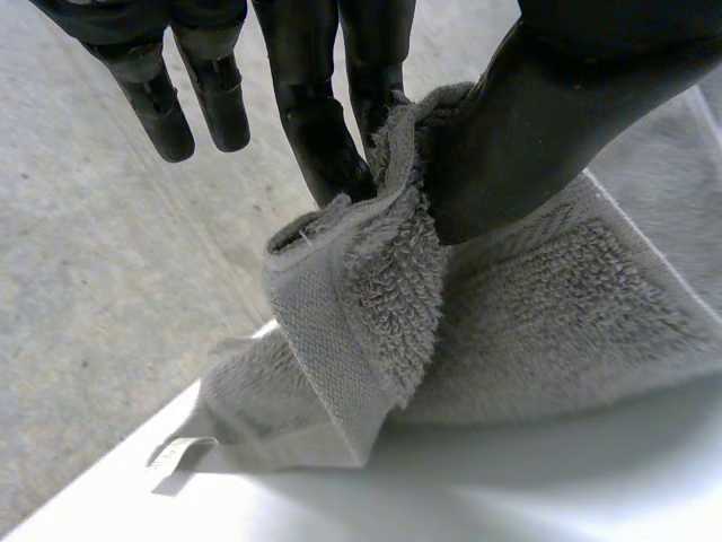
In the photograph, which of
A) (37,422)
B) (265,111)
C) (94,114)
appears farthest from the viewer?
(265,111)

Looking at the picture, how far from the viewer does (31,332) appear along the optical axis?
0.492 metres

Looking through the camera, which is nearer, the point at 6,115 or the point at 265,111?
the point at 6,115

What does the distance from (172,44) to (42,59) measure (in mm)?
169

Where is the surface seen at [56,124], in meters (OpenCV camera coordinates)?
(-0.375, -0.184, 0.539)

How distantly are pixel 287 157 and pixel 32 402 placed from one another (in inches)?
18.90

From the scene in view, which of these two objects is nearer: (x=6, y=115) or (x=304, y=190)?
(x=6, y=115)

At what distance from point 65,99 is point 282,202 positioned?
0.310 metres

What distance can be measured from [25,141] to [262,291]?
1.120 ft

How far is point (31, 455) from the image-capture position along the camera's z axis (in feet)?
1.560

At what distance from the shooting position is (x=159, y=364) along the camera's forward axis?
1.856 feet

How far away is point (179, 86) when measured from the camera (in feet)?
2.096

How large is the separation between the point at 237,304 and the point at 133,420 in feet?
0.647

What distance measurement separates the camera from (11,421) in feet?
1.544

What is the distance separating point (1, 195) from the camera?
1.624ft

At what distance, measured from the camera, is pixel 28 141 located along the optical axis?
0.518 m

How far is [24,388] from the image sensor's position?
0.481 m

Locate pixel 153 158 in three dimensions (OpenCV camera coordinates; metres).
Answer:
(-0.285, -0.159, 0.602)

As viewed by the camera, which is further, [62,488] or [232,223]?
[232,223]

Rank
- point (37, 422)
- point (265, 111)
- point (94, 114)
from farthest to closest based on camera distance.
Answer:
point (265, 111), point (94, 114), point (37, 422)

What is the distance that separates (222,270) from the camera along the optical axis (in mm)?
635

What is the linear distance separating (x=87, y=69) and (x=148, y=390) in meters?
0.421

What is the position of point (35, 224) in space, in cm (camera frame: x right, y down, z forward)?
(-38.0, -5.9, 51.0)
